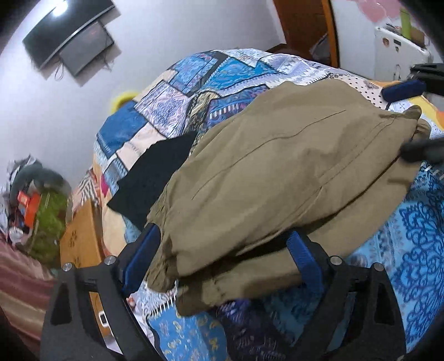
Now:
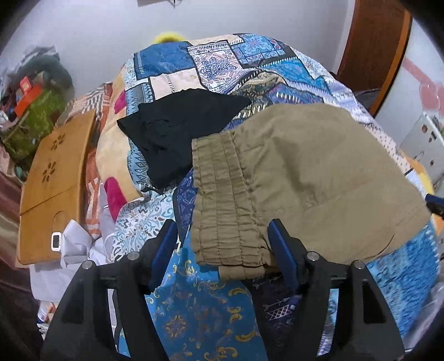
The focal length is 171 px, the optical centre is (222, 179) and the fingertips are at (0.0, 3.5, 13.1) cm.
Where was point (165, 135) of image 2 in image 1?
[146, 201]
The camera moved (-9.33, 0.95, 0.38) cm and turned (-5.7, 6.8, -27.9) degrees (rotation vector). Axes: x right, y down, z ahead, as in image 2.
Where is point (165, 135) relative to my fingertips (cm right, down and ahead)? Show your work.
Same point in image 1: (146, 201)
Lens distortion: too large to triangulate
Estimated depth ≈ 33.6 cm
Right of the camera ≈ -12.0 cm
Down from the camera ≈ -9.1 cm
From the fingertips = (right, down, depth) - fingertips = (-12.0, -9.1, 33.6) - (0.0, 3.5, 13.1) = (-12.0, -12.6, 20.5) cm
Is that point where the fingertips would close? no
